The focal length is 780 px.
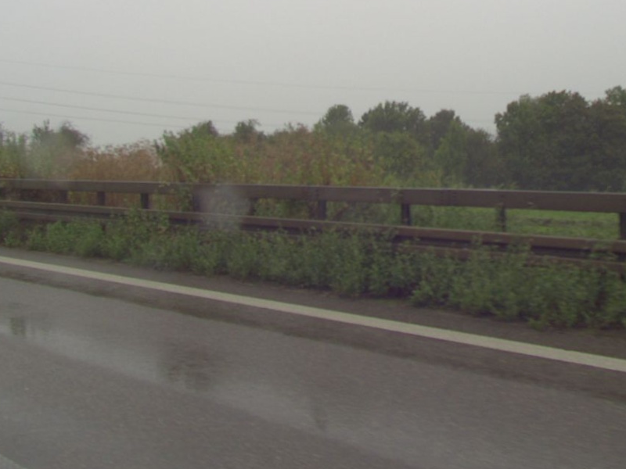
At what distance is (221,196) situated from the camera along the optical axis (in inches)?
431

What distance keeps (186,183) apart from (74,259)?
2363mm

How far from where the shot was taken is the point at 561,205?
7.43 meters

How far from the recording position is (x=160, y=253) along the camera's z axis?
11.1m

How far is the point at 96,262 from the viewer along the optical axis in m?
12.1

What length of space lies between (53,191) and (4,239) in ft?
4.55

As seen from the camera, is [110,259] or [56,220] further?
[56,220]

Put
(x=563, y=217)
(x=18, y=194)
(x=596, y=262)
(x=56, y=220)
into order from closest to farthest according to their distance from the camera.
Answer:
(x=596, y=262) < (x=563, y=217) < (x=56, y=220) < (x=18, y=194)

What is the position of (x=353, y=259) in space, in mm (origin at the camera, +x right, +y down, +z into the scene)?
(456, 256, 8757)

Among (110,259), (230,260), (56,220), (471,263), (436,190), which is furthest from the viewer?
(56,220)

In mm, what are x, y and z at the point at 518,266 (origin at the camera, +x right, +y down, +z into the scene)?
(1940, 292, 7308)

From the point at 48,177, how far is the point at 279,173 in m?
5.85

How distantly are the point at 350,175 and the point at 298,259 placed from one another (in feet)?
4.50

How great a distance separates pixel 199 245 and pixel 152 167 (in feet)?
12.8

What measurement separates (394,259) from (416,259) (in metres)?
0.40

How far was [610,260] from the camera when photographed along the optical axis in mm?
6852

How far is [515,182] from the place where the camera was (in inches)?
349

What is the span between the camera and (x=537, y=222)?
326 inches

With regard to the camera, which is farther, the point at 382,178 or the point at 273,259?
the point at 382,178

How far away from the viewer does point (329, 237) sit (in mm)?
9213

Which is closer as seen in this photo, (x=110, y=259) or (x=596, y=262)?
(x=596, y=262)

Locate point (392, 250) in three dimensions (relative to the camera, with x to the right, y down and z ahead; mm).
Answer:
(890, 173, 8690)

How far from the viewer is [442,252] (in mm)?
8157
